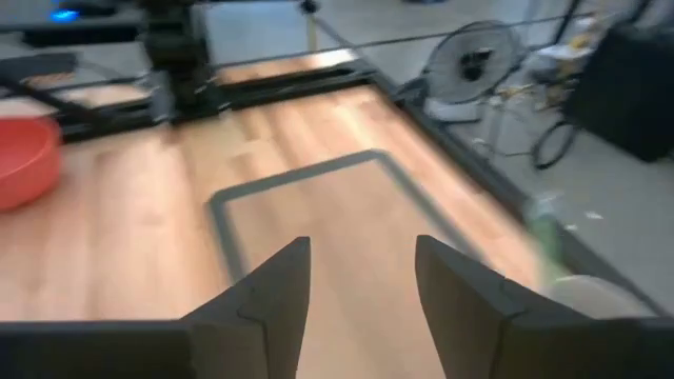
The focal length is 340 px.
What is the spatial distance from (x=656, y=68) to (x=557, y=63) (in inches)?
32.55

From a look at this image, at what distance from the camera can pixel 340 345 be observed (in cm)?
34.4

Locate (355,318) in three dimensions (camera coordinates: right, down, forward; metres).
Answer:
(0.022, 0.135, 0.366)

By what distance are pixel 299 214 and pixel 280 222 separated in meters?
0.029

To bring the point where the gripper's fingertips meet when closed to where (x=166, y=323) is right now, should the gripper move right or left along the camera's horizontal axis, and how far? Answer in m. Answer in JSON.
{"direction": "left", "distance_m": 0.028}

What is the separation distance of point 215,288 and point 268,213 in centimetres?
12.4

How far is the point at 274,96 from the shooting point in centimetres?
66.6

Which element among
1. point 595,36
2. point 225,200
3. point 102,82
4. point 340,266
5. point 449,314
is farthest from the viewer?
point 595,36

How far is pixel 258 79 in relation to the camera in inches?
27.32

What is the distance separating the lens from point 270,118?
0.630 meters

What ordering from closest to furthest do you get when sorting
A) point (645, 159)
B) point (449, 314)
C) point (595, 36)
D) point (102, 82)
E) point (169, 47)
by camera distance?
point (449, 314) < point (169, 47) < point (102, 82) < point (645, 159) < point (595, 36)

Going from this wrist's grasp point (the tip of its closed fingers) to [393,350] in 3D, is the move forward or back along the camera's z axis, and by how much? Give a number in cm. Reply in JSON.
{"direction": "forward", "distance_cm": 23.5}

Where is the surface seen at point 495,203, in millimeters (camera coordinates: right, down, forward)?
(235, 16, 499)

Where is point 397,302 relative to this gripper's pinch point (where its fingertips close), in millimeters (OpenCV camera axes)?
(60, 104, 272)

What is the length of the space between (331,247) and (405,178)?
0.582 feet

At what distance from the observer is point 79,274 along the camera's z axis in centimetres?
38.8

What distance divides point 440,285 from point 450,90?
2341 mm

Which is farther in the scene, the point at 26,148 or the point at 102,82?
the point at 102,82

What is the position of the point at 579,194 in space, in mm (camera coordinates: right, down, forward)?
(1337, 9, 1849)

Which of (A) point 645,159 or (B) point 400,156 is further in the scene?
(A) point 645,159

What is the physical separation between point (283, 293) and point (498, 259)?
1.393 feet

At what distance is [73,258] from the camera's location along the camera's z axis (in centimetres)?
40.3

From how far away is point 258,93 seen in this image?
664mm

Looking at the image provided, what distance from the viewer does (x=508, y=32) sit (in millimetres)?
1980

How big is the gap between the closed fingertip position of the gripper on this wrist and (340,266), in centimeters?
31.0

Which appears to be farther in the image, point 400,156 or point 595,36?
point 595,36

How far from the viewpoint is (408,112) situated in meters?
0.650
